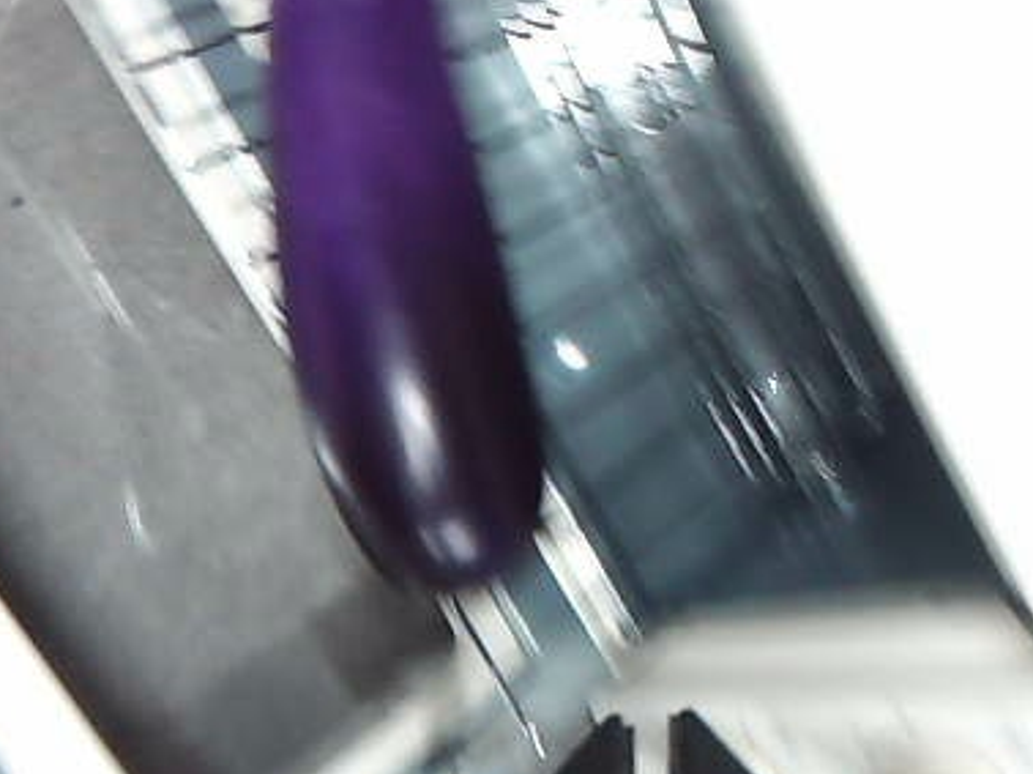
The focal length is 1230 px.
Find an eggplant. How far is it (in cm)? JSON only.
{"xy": [392, 244], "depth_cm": 24.3}
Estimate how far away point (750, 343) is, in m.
0.431
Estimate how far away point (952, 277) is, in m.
0.216
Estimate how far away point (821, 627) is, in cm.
28.6
